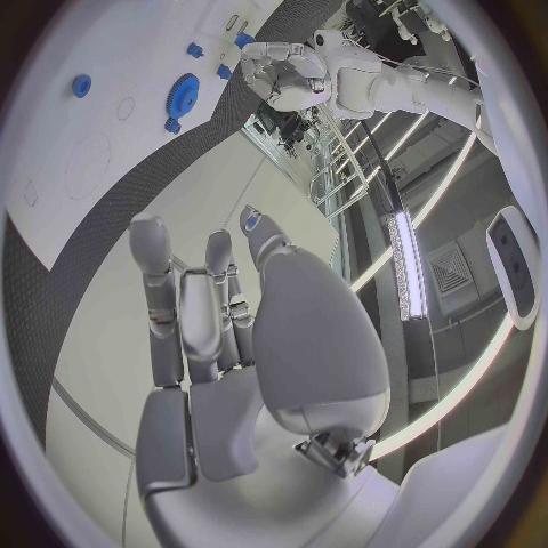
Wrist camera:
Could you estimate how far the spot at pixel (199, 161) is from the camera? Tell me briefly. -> The range from the camera to the spot at pixel (199, 161) is 103.9 cm.
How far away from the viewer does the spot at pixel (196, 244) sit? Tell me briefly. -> The spot at pixel (196, 244) sits 116.1 cm from the camera.
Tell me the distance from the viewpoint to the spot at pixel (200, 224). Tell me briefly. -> The camera sees the spot at pixel (200, 224) at a depth of 115.7 cm.
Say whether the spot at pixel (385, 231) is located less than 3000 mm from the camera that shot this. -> yes
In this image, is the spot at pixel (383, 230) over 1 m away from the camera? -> yes
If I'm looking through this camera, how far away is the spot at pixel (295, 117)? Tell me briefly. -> The camera is separated from the spot at pixel (295, 117) by 145.0 cm.
